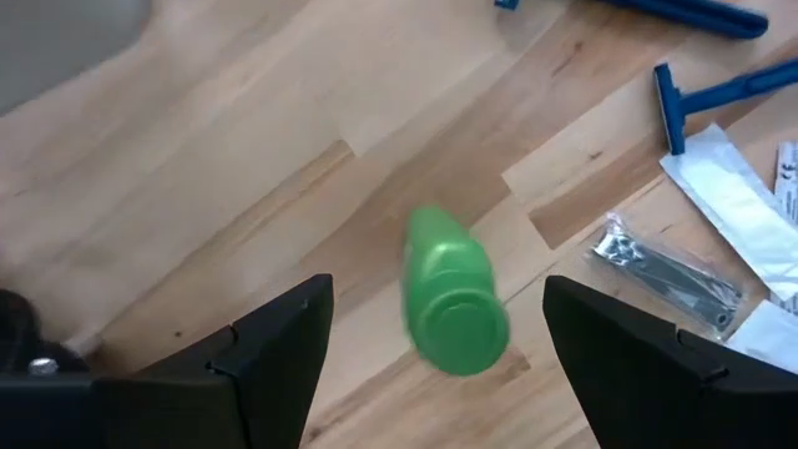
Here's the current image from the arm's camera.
How long is a straight line from the fingertips to the upright green bottle? Answer in mm. No need to be exact. Just the number. Answer: 19
